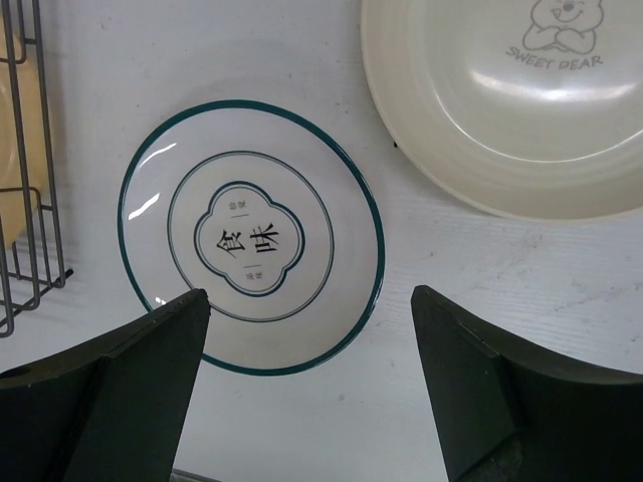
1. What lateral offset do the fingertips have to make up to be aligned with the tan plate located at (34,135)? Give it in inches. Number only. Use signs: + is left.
7.7
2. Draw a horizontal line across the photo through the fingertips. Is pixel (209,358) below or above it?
below
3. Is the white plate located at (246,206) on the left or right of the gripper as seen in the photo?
left
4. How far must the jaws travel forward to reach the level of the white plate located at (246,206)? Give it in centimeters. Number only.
10.8
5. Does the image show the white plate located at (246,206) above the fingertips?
yes
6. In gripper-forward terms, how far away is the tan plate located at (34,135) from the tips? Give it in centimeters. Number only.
15.3
